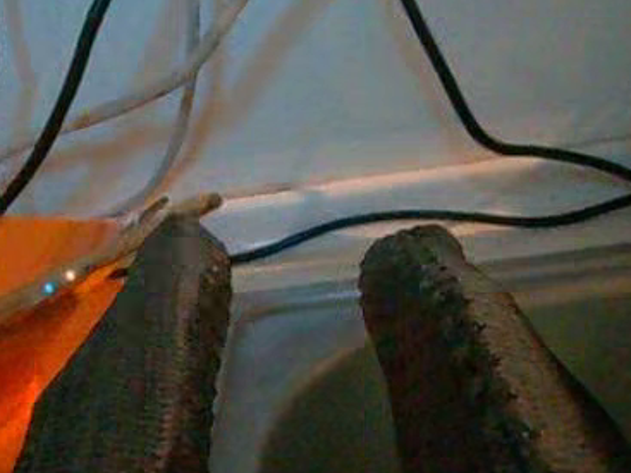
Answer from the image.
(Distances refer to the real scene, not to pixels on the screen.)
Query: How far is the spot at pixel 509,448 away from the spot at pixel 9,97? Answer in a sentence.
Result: The spot at pixel 9,97 lies at a distance from the spot at pixel 509,448 of about 0.362 m.
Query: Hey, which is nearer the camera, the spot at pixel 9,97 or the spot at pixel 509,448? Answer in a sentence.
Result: Comparing the spot at pixel 9,97 and the spot at pixel 509,448, the smaller distance from the camera belongs to the spot at pixel 509,448.
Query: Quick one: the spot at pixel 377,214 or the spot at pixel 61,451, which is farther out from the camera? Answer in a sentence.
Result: Looking at the spot at pixel 61,451 and the spot at pixel 377,214, the one further back is the spot at pixel 377,214.
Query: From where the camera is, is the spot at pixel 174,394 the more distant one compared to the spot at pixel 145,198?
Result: No
